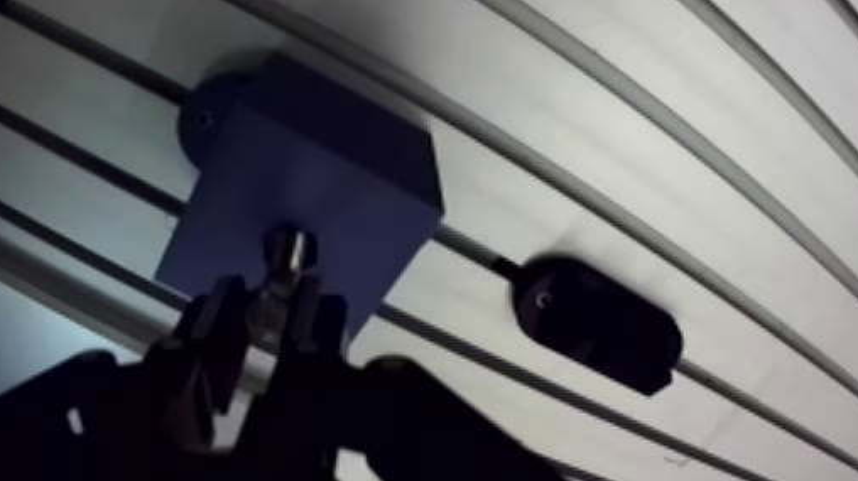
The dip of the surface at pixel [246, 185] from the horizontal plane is 1 degree.
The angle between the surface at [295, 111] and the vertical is 0 degrees.
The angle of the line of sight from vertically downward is 30 degrees.
